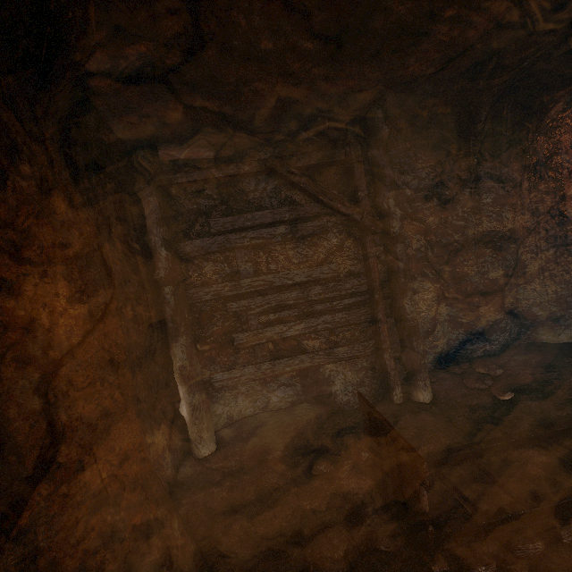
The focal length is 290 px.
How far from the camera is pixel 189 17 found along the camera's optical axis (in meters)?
2.37

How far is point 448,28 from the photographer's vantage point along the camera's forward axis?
2.86 metres

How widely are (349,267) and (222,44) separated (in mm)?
3489

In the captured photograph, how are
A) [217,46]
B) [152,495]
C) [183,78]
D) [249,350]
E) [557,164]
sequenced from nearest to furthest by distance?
1. [152,495]
2. [217,46]
3. [183,78]
4. [249,350]
5. [557,164]

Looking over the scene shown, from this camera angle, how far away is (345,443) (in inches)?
145

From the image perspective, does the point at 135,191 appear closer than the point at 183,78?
No

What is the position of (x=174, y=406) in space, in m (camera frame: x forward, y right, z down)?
(4.29, -1.67, 1.80)

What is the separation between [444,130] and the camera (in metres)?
4.62

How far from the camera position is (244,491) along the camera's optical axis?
10.3 feet

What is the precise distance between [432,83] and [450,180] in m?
1.56

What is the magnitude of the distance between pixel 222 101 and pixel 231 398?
4.48 meters

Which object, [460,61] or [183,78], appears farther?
[460,61]

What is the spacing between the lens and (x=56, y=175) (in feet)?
6.57

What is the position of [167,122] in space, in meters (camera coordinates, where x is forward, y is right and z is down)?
(3.75, -1.55, -2.14)

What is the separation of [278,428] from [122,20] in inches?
196

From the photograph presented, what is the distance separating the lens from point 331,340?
4.69m

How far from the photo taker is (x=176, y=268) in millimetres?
4086

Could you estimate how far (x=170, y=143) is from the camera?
4215mm

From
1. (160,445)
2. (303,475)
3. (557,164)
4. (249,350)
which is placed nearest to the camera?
(303,475)

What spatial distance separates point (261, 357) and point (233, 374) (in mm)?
489

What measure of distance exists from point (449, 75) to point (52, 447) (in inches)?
222

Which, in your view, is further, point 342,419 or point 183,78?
point 342,419

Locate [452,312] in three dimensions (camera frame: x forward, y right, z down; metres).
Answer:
(5.69, 3.31, 0.52)
